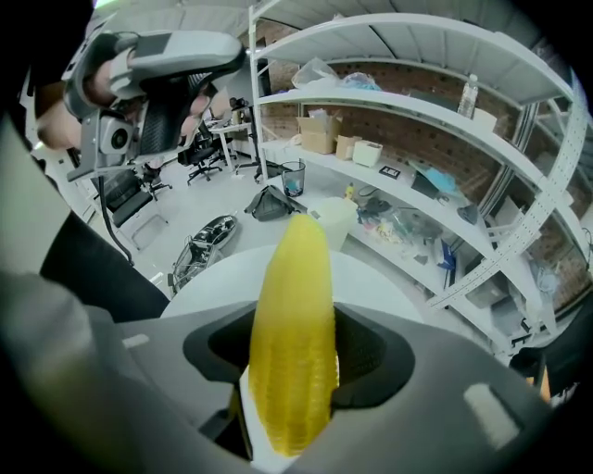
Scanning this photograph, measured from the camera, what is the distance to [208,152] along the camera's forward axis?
1.863 metres

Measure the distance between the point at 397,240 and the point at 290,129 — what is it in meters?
1.843

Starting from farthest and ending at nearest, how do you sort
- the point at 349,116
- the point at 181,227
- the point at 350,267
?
the point at 181,227
the point at 349,116
the point at 350,267

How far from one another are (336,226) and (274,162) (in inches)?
74.68

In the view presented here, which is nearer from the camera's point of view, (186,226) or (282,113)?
(186,226)

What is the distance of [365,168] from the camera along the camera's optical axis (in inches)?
29.01

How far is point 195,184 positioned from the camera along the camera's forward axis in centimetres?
192.1

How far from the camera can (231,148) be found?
2.864m

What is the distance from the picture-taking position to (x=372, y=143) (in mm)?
743

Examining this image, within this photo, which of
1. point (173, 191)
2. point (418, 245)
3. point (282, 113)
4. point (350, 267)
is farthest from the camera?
point (173, 191)

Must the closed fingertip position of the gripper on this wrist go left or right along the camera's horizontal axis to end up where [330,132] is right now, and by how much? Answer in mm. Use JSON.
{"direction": "right", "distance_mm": 216}

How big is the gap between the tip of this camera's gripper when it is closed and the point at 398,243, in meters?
1.028

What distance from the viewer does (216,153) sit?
8.202 feet

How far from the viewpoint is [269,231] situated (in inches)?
48.70

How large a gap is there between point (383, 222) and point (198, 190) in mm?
2346

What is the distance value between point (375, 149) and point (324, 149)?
33.6 cm

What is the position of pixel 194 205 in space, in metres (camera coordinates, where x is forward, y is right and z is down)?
(1.544, -1.336, -0.377)

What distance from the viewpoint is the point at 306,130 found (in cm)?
84.5

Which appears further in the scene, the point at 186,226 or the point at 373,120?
the point at 186,226

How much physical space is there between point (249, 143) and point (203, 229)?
209.9 cm

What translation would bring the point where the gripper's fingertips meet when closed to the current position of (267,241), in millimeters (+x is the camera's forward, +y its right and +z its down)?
(1063, -252, 6)

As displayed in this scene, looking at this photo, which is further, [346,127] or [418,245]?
[346,127]

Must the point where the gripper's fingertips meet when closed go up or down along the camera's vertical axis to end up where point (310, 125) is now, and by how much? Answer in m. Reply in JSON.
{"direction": "up", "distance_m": 0.769}

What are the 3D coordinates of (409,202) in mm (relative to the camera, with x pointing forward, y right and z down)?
(581, 555, -160)

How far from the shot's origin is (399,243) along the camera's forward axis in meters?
0.848

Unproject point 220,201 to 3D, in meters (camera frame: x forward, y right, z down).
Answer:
(1.581, -0.963, -0.408)

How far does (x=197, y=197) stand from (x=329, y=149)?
178.1cm
